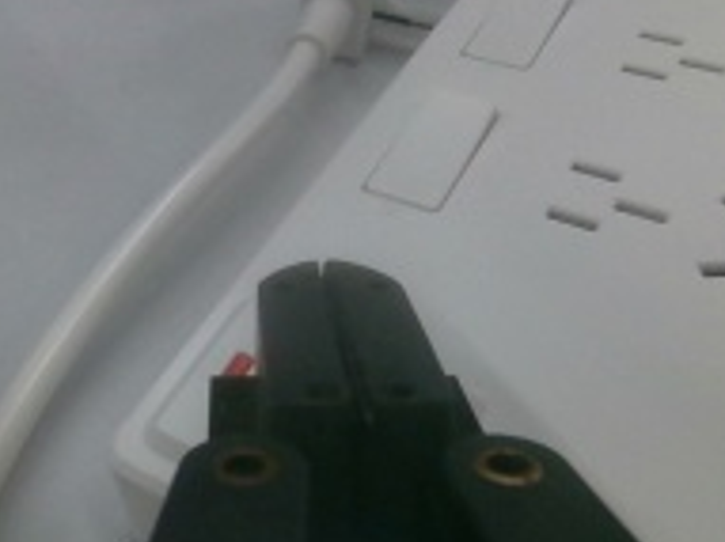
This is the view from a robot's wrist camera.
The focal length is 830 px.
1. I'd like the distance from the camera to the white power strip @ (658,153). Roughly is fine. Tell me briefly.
Estimated at 0.15 m.
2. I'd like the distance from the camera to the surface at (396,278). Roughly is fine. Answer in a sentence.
The surface at (396,278) sits about 0.13 m away.
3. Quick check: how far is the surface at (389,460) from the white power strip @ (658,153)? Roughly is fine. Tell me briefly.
Just about 0.09 m.
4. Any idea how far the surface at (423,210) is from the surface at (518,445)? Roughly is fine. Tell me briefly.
Best guess: 0.07 m.
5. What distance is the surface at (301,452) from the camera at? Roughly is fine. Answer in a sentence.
It's 0.08 m away.
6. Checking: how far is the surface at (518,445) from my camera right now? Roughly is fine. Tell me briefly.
About 0.08 m.
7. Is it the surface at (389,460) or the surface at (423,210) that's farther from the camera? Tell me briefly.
The surface at (423,210), by depth.
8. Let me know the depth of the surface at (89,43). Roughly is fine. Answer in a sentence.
I'd say 0.22 m.
